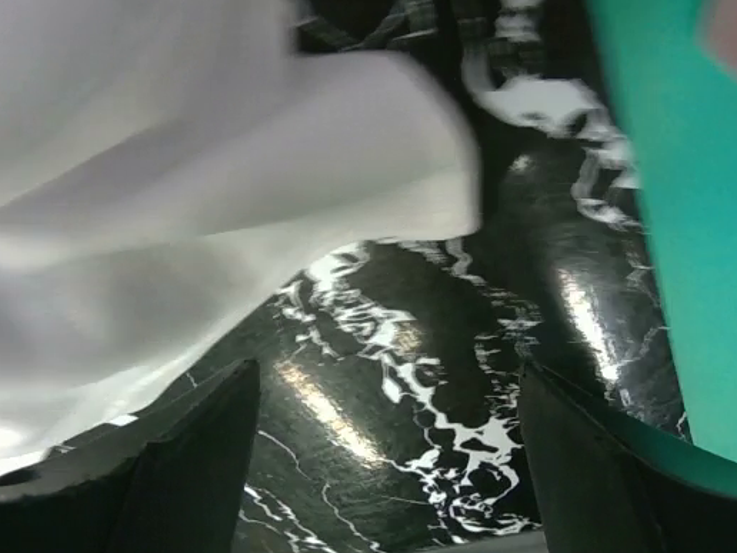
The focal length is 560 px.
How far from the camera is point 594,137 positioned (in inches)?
6.03

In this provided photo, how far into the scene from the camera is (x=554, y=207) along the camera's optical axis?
16.8cm

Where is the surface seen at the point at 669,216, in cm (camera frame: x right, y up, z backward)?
(9.0, 1.8, -16.3)

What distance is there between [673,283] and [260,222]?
0.13 m

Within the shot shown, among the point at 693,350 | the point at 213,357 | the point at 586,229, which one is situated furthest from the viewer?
the point at 213,357

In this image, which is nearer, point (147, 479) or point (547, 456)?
point (147, 479)

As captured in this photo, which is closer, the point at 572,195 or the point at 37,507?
the point at 37,507

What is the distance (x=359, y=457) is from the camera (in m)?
0.26

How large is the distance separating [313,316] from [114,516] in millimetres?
133

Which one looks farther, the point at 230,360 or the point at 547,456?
the point at 230,360

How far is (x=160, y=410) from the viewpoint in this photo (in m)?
0.11

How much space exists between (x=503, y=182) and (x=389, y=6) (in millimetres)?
58

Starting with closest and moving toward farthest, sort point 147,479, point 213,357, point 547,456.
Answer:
point 147,479, point 547,456, point 213,357

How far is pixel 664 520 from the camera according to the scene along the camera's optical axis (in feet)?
0.22

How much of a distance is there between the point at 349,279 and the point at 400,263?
0.02 meters

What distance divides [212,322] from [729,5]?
0.490 ft

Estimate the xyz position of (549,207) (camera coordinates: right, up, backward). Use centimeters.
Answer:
(5.5, 2.1, -16.8)

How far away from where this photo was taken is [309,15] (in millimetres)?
140

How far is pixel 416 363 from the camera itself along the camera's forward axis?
0.711 feet

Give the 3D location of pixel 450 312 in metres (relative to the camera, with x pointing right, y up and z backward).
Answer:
(0.029, -0.013, -0.199)

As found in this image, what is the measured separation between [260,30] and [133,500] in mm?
109

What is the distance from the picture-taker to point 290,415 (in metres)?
0.24

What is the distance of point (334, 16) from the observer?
0.457ft
